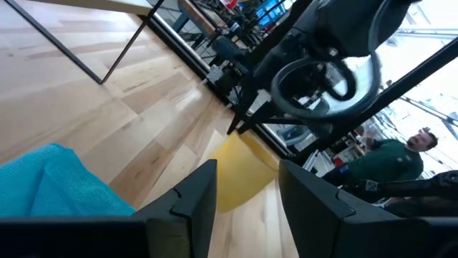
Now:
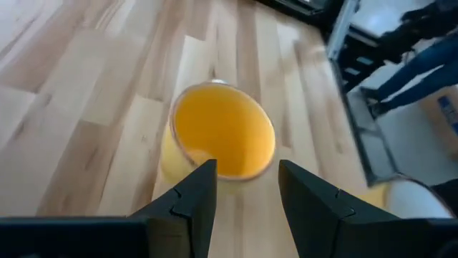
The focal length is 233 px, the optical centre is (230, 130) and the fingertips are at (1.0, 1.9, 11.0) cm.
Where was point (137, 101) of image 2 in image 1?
[183, 147]
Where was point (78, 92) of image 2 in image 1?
[156, 125]
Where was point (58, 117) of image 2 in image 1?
[144, 130]
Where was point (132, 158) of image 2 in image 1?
[174, 175]
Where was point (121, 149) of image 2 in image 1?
[168, 168]
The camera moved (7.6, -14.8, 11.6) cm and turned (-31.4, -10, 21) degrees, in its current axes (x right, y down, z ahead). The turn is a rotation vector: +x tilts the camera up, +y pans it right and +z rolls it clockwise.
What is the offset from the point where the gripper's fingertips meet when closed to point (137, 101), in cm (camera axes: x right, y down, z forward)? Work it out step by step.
Same point in image 1: (183, 147)
Lens distortion: small
Without the rotation = (183, 147) rotated by (31.4, 10, -21) degrees = (207, 24)
Disparity in y = 24 − 101 = -77 px
Pixels from centre = 24 − 130 = -106 px
Depth = (focal length × move down − pixels from centre × move ahead) ÷ disparity = (233 × (-14.8) − (-106) × 11.6) ÷ (-77) = (-3448.4 − (-1229.6)) ÷ (-77) = -2218.8 ÷ (-77) = 28.8 cm
Right of the camera ≈ -11.6 cm
Down from the camera ≈ -3.7 cm
From the fingertips = (right, down, depth) − fingertips = (-11.6, -3.7, 28.8) − (1.0, 1.9, 11.0) = (-12.6, -5.6, 17.8) cm
If I closed now, would that point be between the fingertips? no
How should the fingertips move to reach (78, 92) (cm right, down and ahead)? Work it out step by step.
Same point in image 1: (156, 125)
Lens distortion: small
Without the rotation = (156, 125) rotated by (31.4, 10, -21) degrees = (170, 12)
Disparity in x = 170 − 78 = 92 px
Pixels from centre = 170 − 230 = -60 px
Depth = (focal length × move right − pixels from centre × move ahead) ÷ disparity = (233 × 7.6 − (-60) × 11.6) ÷ 92 = (1770.8 − (-696)) ÷ 92 = 2466.8 ÷ 92 = 26.8 cm
Right of the camera ≈ -17.8 cm
Down from the camera ≈ -4.5 cm
From the fingertips = (right, down, depth) − fingertips = (-17.8, -4.5, 26.8) − (1.0, 1.9, 11.0) = (-18.8, -6.4, 15.8) cm
If I closed now, would that point be between the fingertips? no
